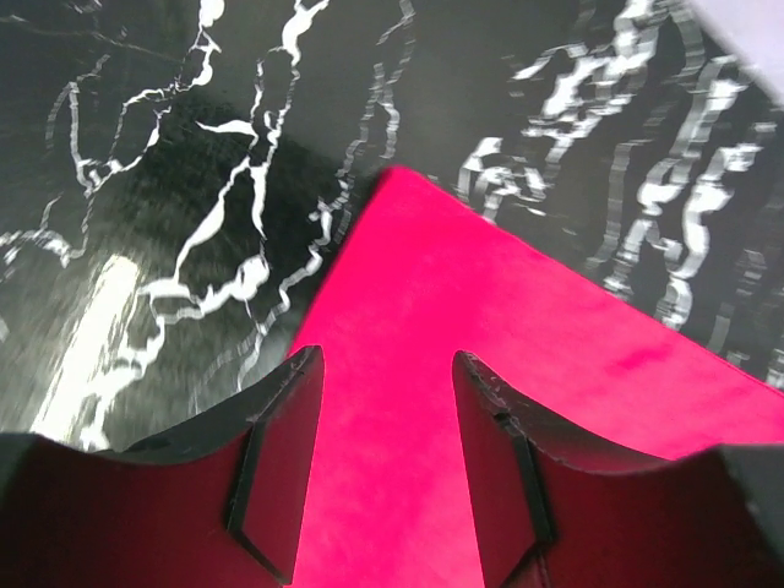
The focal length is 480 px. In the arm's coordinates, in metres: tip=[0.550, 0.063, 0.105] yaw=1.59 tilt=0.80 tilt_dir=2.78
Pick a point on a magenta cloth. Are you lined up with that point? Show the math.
Magenta cloth: at (429, 282)
Spot straight below the gripper: (326, 316)
Offset right in the picture ≈ 0.053 m
Offset up in the picture ≈ 0.015 m
Picture right, in the arm's axes = (cos(yaw), sin(yaw)) = (cos(1.59), sin(1.59)) = (-0.019, 1.000)
Picture up, in the arm's axes = (-sin(yaw), cos(yaw)) = (-1.000, -0.019)
Move = offset right · picture right + offset up · picture up = 0.053 · (-0.019, 1.000) + 0.015 · (-1.000, -0.019) = (-0.016, 0.053) m
Target = tip + move = (0.550, 0.063) + (-0.016, 0.053) = (0.534, 0.116) m
Distance to move = √((-0.016)² + 0.053²) = 0.055 m
Lined up (within 0.02 m)? 0.055 ≥ 0.02, so no
